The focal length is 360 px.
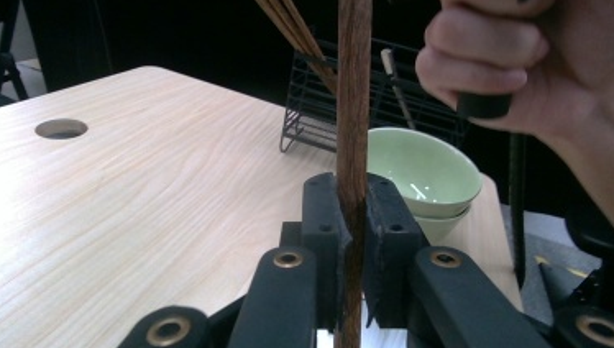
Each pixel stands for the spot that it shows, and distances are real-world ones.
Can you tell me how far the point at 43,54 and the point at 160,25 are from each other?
417 millimetres

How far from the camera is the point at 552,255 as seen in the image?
5.066ft

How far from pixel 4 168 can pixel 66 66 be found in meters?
1.236

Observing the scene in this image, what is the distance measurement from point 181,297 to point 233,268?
47mm

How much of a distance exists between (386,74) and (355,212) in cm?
31.4

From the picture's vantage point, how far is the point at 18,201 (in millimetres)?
305

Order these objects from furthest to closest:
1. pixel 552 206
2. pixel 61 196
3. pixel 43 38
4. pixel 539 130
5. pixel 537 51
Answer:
pixel 552 206 > pixel 43 38 > pixel 61 196 > pixel 539 130 > pixel 537 51

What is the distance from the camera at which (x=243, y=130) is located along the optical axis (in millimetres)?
490

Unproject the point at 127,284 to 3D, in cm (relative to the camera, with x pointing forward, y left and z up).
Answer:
(25.7, 13.0, -8.0)

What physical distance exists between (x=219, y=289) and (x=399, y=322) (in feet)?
0.711

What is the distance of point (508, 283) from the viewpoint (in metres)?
0.341

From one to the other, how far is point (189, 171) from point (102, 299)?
0.171 metres

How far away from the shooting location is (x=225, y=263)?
0.958ft

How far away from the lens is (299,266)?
2.65 inches

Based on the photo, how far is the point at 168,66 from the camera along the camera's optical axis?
137.6 cm

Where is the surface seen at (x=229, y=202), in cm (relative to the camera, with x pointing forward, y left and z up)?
(35.8, 7.8, -2.9)

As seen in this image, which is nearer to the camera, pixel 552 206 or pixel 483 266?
pixel 483 266

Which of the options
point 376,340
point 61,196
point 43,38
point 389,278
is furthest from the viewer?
point 43,38

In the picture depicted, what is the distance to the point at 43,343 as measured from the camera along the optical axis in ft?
0.699

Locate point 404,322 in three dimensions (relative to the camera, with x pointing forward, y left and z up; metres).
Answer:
(0.079, -0.022, -0.034)

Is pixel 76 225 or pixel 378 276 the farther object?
pixel 76 225

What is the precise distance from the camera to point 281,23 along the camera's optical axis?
362 millimetres

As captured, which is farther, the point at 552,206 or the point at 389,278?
the point at 552,206
